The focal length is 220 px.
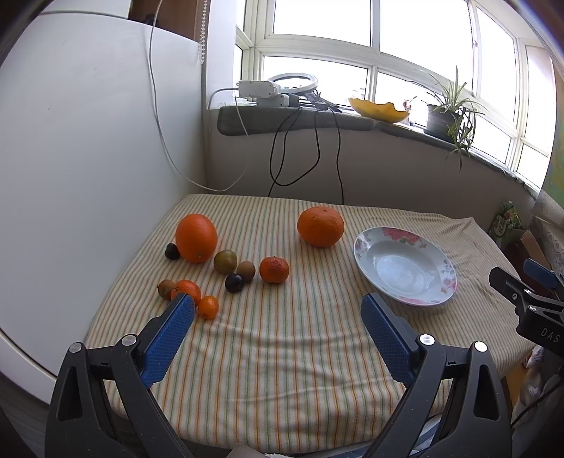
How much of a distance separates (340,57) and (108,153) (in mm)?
1278

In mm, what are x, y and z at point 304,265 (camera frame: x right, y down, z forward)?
(39, 46, 311)

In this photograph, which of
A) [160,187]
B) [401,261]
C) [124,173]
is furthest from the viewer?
[160,187]

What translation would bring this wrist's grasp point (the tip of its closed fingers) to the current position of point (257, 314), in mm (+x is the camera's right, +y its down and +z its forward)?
(-24, 59, 107)

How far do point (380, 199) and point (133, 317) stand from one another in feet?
2.185

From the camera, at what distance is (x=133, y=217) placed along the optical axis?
30.0cm

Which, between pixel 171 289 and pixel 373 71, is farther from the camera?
pixel 373 71

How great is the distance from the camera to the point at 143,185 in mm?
317

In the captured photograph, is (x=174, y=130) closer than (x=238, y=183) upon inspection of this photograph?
Yes

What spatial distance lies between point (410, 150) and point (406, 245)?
35.7 centimetres

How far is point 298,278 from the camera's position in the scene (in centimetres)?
29.0

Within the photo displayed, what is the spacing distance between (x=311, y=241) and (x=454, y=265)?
0.952 feet

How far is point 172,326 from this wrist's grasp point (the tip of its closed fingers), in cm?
6.8

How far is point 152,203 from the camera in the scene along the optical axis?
0.355 meters

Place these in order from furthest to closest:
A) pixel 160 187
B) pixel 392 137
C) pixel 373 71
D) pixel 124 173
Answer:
pixel 373 71 > pixel 392 137 > pixel 160 187 > pixel 124 173

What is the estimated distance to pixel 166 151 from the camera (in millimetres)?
374

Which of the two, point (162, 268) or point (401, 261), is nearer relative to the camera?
point (162, 268)

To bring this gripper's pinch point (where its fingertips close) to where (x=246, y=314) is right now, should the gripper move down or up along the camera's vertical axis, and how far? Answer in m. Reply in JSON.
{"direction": "down", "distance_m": 0.059}

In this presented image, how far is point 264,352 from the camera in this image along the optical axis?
0.196 metres

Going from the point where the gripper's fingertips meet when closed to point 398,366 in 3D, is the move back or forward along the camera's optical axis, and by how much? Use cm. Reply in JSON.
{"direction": "back", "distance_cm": 6.9}

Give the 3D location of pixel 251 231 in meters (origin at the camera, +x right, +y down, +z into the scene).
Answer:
(-0.045, -0.003, 0.370)

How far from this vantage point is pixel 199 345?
196 mm

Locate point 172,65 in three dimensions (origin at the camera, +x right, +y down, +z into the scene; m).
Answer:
(-0.214, -0.341, 0.300)

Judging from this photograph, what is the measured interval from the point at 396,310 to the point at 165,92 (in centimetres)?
53.6

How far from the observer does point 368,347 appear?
200 mm

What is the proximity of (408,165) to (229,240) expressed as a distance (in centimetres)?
54.5

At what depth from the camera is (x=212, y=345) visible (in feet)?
0.653
